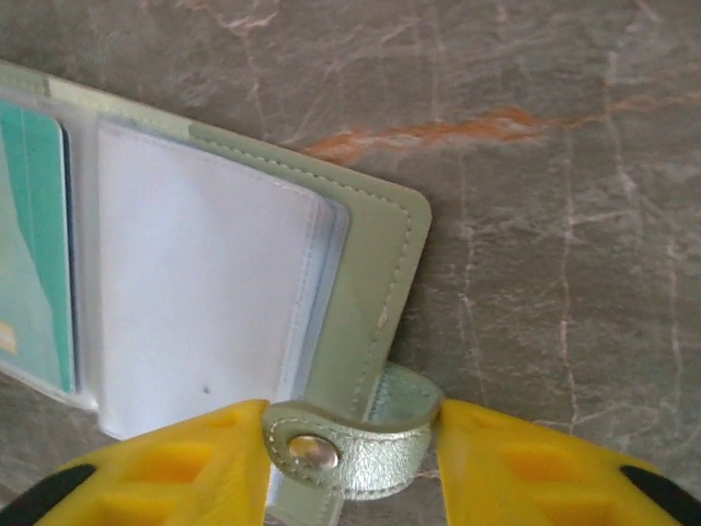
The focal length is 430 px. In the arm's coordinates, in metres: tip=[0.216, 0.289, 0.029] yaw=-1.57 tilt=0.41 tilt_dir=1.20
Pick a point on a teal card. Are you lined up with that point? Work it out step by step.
Teal card: at (35, 311)
Where the gripper would land: (356, 420)
Gap right in the image ≈ -0.112 m
Gap up in the image ≈ 0.004 m
Image right, in the arm's axes = (cos(yaw), sin(yaw)) = (cos(-1.57), sin(-1.57)) = (0.001, -1.000)
Image up, in the arm's axes = (-sin(yaw), cos(yaw)) = (1.000, 0.001)
Move = gap right × image right + gap up × image up = -0.112 × (0.001, -1.000) + 0.004 × (1.000, 0.001) = (0.004, 0.112) m
Target = tip + move = (0.216, 0.289) + (0.004, 0.112) = (0.220, 0.401) m
Length of the move = √(0.004² + 0.112²) = 0.112 m
Lined up (within 0.02 m)? 0.112 ≥ 0.02, so no
